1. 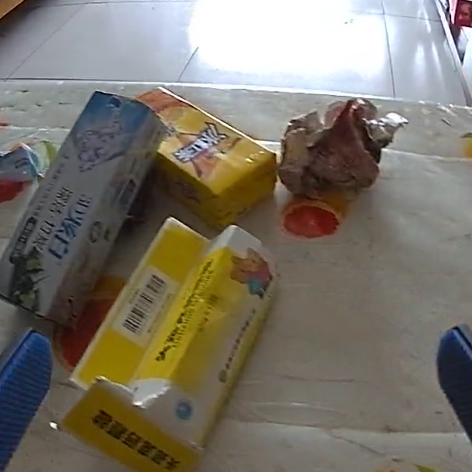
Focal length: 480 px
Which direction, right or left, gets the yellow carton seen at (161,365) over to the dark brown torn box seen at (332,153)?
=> right
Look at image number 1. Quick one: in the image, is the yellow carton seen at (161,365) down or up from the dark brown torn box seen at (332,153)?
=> down
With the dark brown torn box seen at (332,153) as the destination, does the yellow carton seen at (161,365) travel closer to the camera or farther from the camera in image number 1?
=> farther
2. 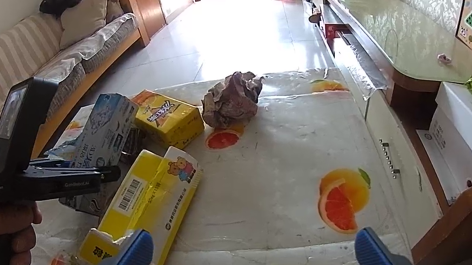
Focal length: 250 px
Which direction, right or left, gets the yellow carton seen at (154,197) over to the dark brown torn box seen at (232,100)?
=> right
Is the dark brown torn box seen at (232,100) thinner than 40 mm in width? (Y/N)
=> N
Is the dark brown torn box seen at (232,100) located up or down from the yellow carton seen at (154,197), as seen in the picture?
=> up
